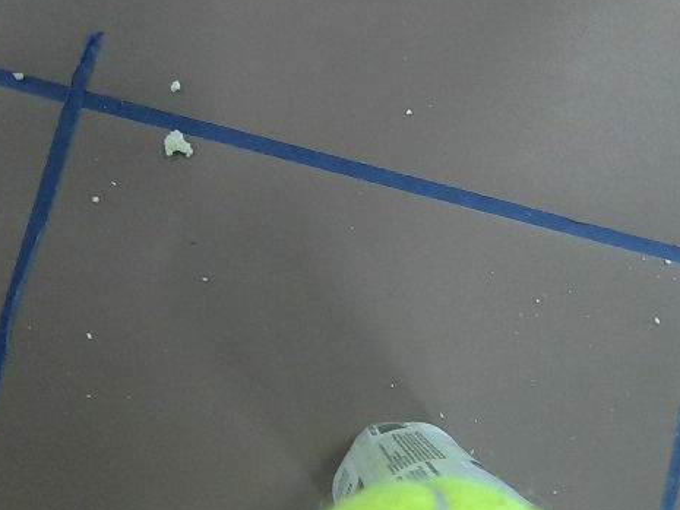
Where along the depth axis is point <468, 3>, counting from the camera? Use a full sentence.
Along the camera's viewing axis, point <468, 3> is 41.8 centimetres out.
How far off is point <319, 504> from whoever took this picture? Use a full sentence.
The depth of point <319, 504> is 39.1 centimetres.
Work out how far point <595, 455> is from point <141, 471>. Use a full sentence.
Going straight from point <595, 455> to point <141, 471> covers 26.7 centimetres.
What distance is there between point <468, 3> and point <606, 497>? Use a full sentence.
In the real scene, point <468, 3> and point <606, 497> are separated by 31.4 centimetres, point to point.
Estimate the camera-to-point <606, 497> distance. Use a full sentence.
Point <606, 497> appears at a camera distance of 40.3 centimetres.
